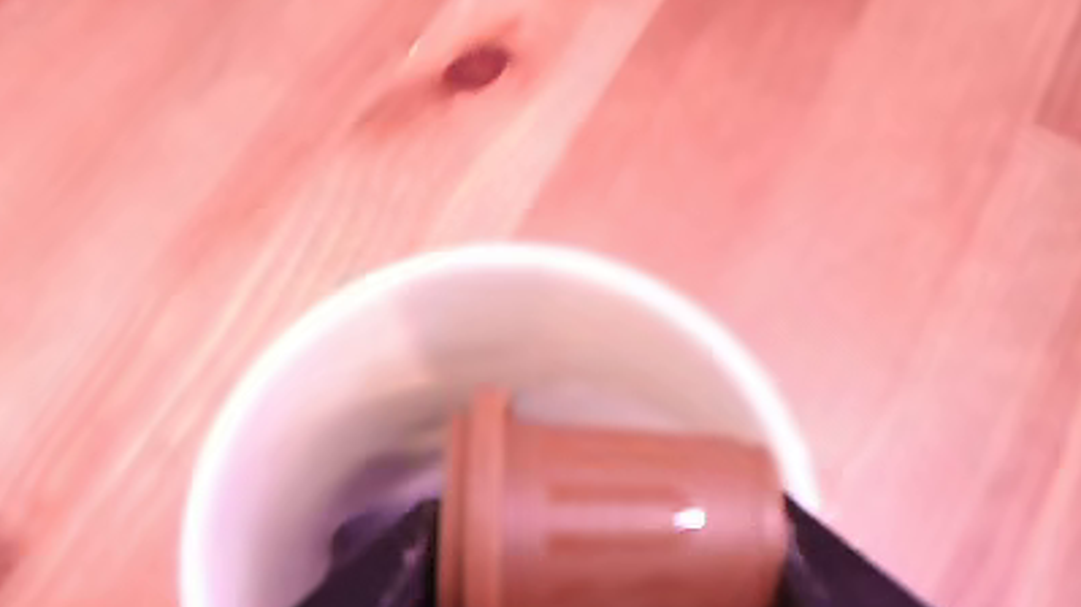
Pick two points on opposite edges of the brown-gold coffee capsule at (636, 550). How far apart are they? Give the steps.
Real size ≈ 3.1 cm
Endpoints: (440, 550), (787, 550)
Size in pixels = 787 - 440 = 347 px
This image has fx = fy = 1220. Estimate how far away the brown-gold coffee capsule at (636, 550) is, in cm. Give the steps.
Depth = focal length * real size / size in pixels = 1220 * 3.1 / 347 = 10.9 cm
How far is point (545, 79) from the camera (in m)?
0.294
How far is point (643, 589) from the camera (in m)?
0.110
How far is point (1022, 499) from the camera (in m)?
0.246
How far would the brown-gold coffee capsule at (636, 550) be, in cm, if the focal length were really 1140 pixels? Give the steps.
Depth = focal length * real size / size in pixels = 1140 * 3.1 / 347 = 10.2 cm
